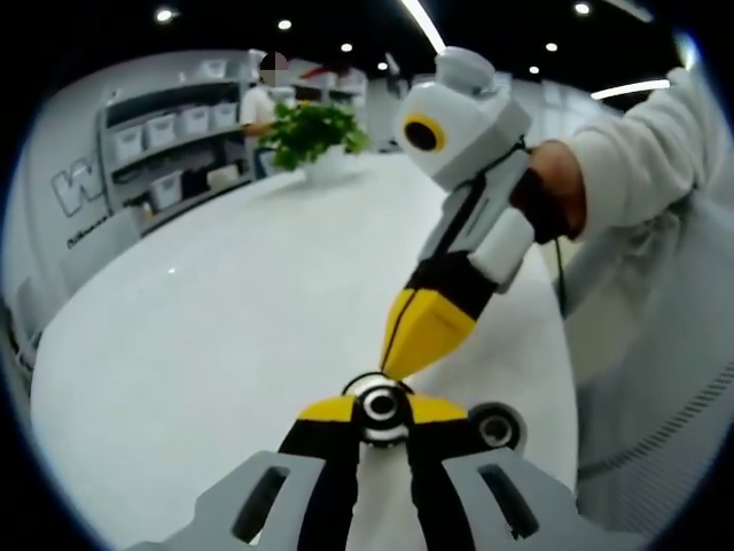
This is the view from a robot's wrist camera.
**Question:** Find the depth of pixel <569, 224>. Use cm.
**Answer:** 12.8 centimeters

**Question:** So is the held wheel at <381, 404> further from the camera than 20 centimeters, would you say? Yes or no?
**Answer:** No

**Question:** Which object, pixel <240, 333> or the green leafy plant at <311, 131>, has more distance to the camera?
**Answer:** The green leafy plant at <311, 131>

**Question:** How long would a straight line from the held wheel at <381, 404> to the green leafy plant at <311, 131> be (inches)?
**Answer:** 28.8 inches

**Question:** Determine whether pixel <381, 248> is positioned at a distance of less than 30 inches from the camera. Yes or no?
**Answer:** Yes

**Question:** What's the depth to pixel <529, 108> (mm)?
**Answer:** 3094 millimeters

